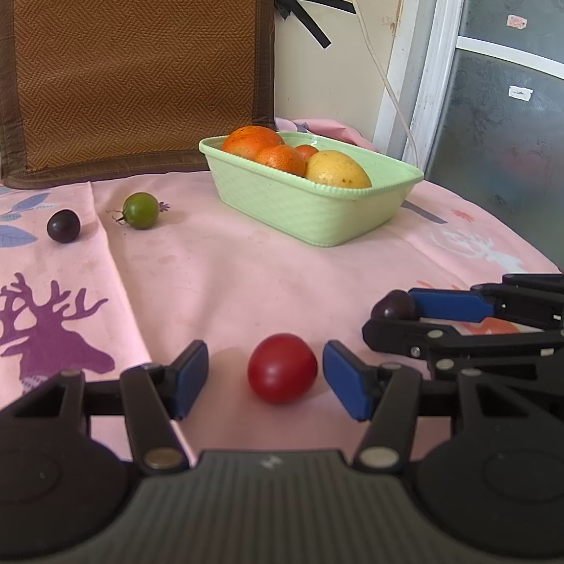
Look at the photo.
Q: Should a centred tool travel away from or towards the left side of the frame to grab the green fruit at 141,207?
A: towards
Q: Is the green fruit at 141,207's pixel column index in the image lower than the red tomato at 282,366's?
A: yes
